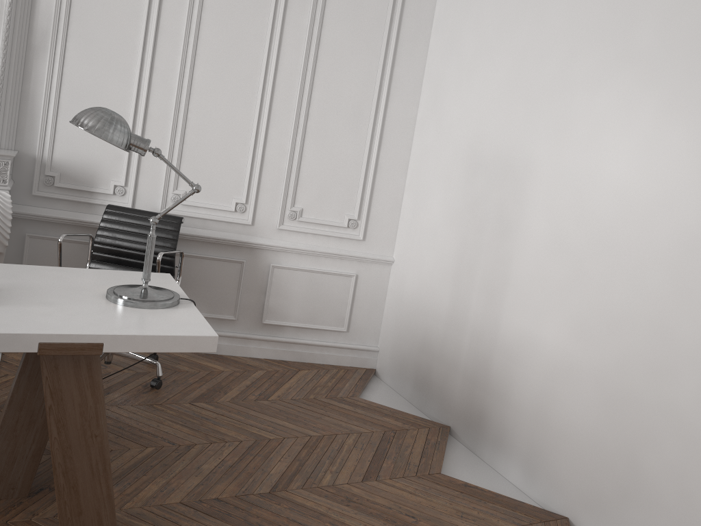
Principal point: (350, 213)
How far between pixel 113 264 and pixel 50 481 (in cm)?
145

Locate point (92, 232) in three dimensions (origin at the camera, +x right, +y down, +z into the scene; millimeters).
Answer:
(-1627, 118, 3810)

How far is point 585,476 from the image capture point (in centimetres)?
263

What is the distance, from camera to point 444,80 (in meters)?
3.88

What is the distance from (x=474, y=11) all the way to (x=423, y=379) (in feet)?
7.48

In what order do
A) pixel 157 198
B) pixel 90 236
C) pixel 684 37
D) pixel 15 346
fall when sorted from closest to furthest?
pixel 15 346 < pixel 684 37 < pixel 90 236 < pixel 157 198

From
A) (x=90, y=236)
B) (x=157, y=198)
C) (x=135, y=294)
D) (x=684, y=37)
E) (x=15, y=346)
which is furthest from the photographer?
(x=157, y=198)

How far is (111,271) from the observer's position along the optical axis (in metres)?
2.68

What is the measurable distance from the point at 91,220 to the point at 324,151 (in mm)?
1534

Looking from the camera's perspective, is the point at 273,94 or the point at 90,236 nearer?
the point at 90,236

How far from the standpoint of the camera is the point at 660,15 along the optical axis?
254cm

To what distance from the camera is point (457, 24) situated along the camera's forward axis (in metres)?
3.82

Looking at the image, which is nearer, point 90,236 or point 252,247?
point 90,236

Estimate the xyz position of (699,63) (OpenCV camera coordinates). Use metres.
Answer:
(1.37, -0.59, 2.37)

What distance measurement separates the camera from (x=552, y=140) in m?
3.00

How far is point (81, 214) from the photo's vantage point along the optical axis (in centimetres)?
377

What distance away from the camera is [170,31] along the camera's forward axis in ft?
12.4

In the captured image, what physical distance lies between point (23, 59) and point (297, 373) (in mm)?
2549

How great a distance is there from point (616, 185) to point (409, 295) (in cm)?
168

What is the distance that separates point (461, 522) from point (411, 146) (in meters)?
2.39

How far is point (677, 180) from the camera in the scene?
7.87ft

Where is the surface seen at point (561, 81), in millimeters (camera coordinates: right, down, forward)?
(1045, -653, 2994)

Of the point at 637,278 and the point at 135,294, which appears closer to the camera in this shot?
the point at 135,294
